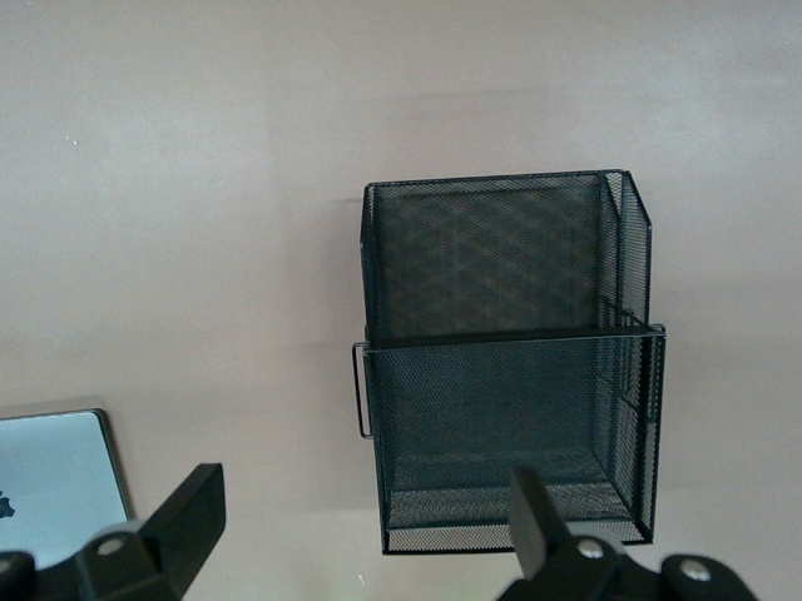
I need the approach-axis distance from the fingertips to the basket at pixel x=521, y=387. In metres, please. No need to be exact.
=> Approx. 0.39 m.
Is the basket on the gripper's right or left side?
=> right
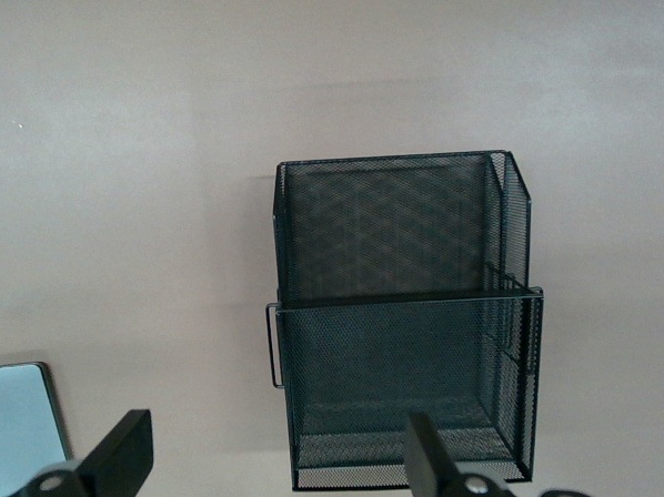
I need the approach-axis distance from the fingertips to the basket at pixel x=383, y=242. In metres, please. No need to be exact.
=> Approx. 0.38 m.
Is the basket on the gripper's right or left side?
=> right
